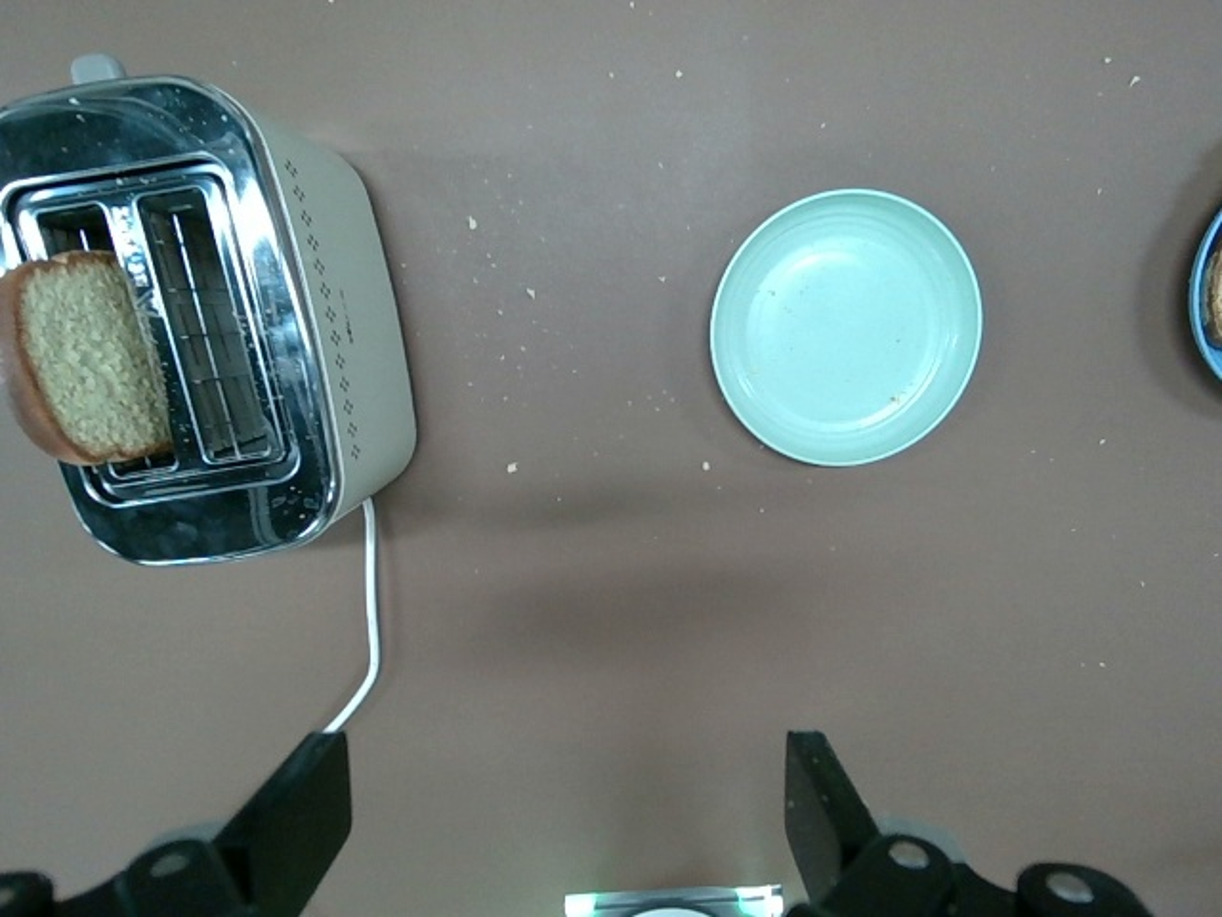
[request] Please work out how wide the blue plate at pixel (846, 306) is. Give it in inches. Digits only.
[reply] 7.8
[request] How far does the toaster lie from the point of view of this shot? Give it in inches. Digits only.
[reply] 14.5
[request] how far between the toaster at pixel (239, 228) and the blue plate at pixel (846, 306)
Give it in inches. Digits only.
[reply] 15.9
